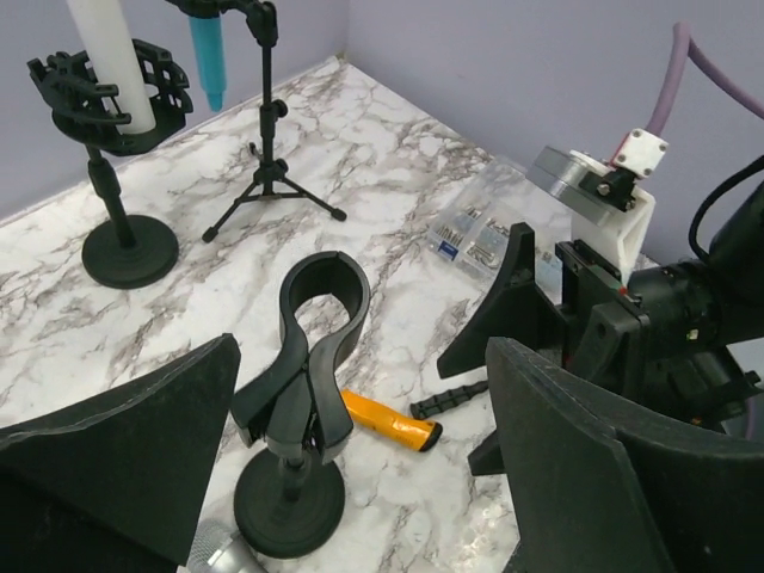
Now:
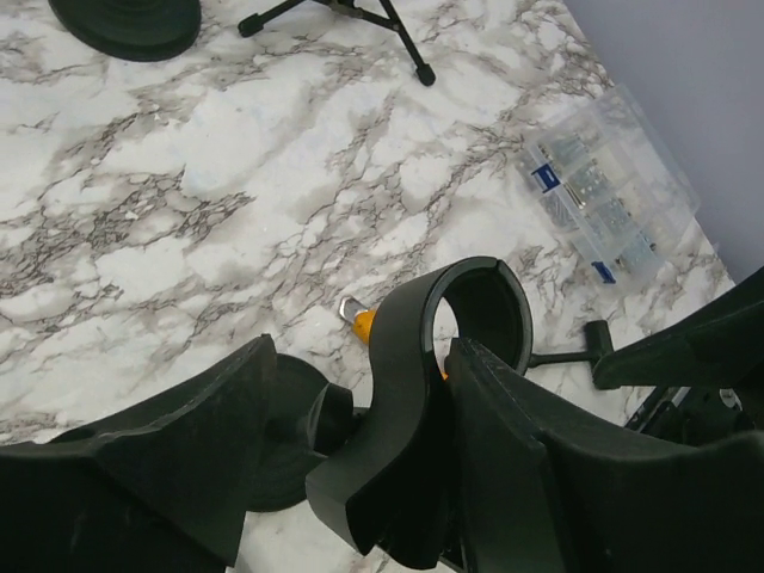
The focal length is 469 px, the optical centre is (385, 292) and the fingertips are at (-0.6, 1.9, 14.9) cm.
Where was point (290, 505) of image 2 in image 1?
[317, 546]
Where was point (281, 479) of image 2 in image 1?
[301, 527]
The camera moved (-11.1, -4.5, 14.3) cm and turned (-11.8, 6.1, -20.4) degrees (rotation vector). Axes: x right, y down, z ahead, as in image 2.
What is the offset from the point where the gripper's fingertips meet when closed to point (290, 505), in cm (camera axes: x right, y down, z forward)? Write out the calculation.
In image 1: (317, 546)
Lens distortion: small
Without the rotation = (317, 546) rotated by (11.8, -6.1, 20.4) degrees = (209, 394)
Disparity in y = 394 - 505 = -111 px
Pixels from centre = 394 - 292 = 102 px
Depth = (focal length * move down - pixels from centre * move ahead) / disparity = (469 * (-4.5) - 102 * 14.3) / (-111) = (-2110.5 - 1458.6) / (-111) = -3569.1 / (-111) = 32.2 cm
Right of the camera ≈ -6.5 cm
Down from the camera ≈ 14.8 cm
Offset = (right, down, depth) - fingertips = (-6.5, 14.8, 32.2) - (-0.6, 1.9, 14.9) = (-5.9, 12.9, 17.3) cm
Would closing now pinch that exact spot? no
